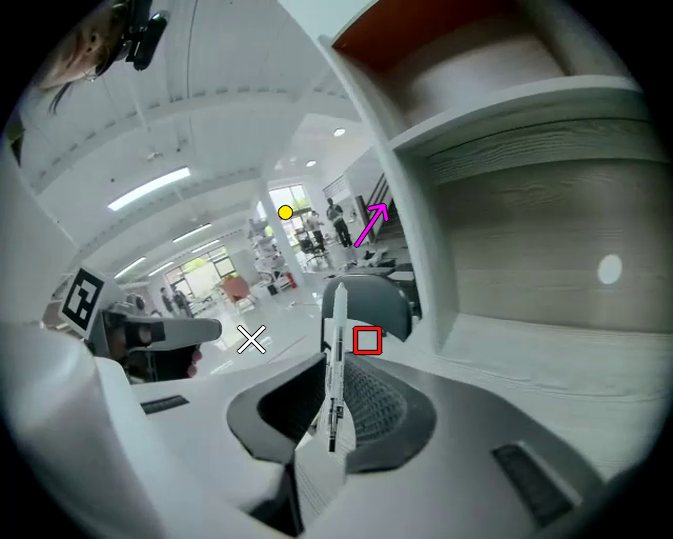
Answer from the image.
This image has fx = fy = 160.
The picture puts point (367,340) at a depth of 1.39 metres.
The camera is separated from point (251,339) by 2.11 metres.
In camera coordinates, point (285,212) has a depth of 4.06 metres.
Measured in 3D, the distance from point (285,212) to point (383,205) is 2.83 metres.
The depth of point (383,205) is 4.39 metres.
